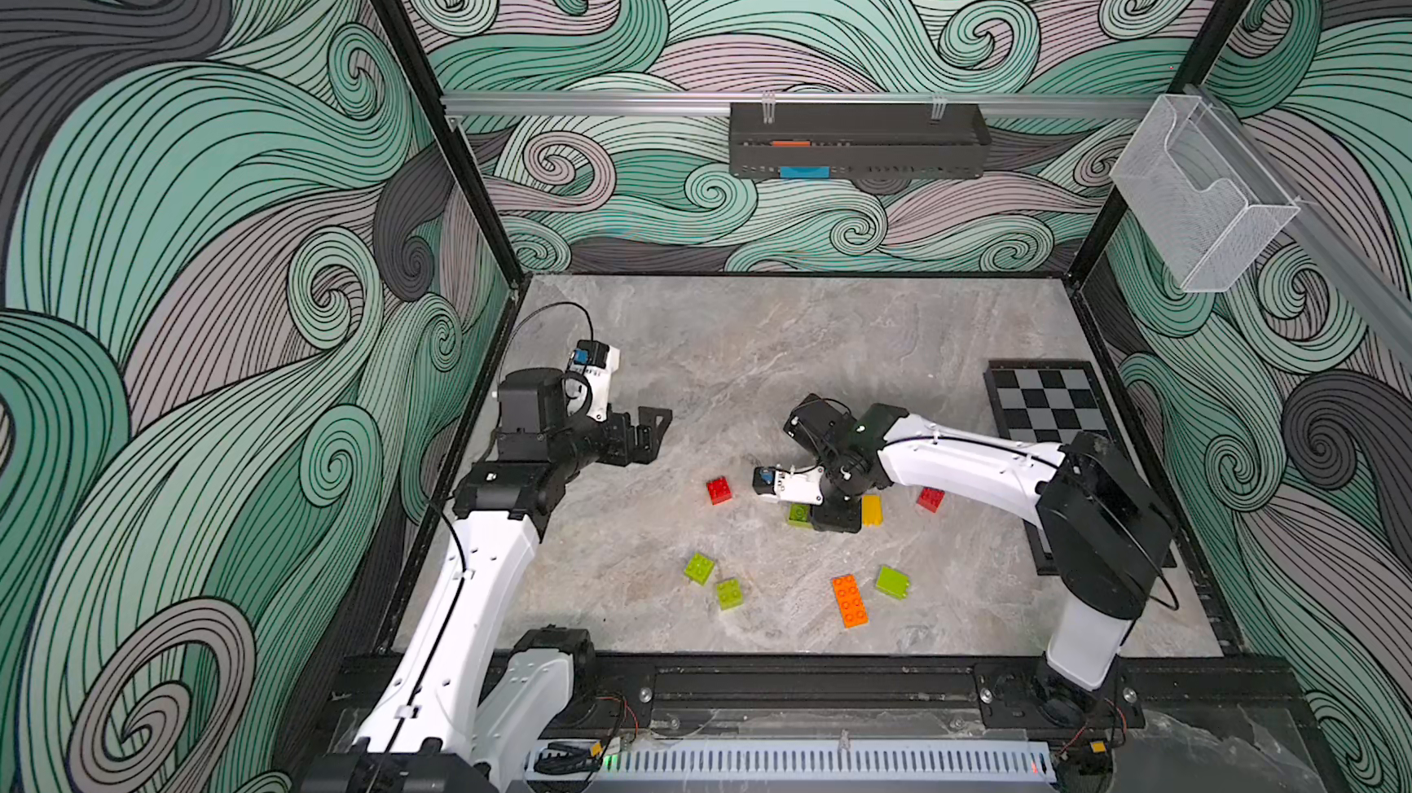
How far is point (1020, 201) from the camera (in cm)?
114.8
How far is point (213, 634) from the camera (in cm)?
59.6
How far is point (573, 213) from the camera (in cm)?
116.1
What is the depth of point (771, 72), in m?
0.95
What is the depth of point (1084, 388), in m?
1.01
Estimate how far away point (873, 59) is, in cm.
93.3
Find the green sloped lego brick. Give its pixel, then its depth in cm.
(890, 580), 83.5 cm
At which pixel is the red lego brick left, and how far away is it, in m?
(719, 490), 0.911 m
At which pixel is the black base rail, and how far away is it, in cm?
(789, 696), 76.0 cm
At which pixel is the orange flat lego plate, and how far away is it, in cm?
(852, 607), 81.2 cm
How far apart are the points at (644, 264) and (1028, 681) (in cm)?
97.0
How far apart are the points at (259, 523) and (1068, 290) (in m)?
1.35
